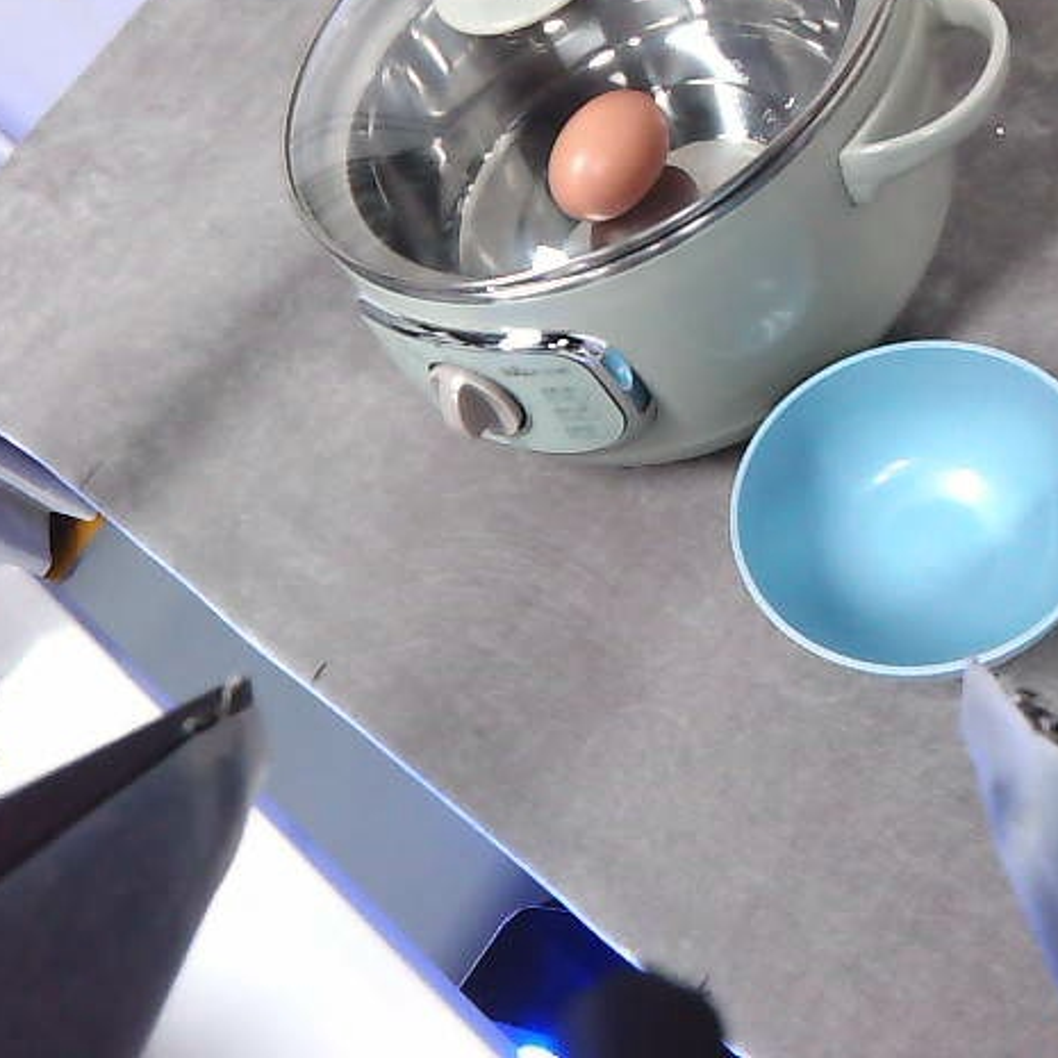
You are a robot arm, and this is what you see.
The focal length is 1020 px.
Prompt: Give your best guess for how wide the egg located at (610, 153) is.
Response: Approximately 5.8cm.

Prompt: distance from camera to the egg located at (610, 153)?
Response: It's about 42.0cm away.

